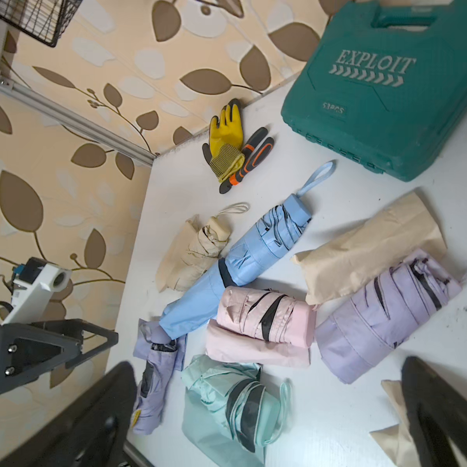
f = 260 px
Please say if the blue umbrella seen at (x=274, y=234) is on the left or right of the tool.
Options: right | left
right

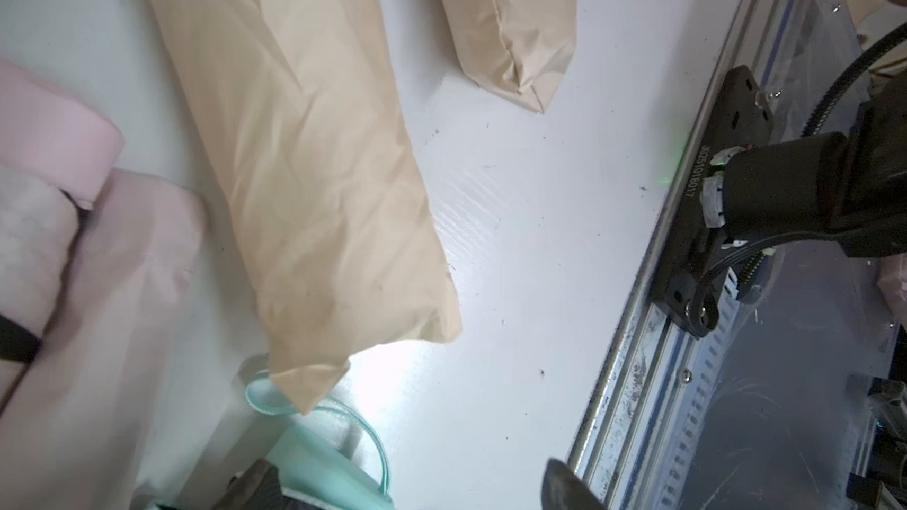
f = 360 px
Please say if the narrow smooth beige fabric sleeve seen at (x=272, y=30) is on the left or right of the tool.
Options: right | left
left

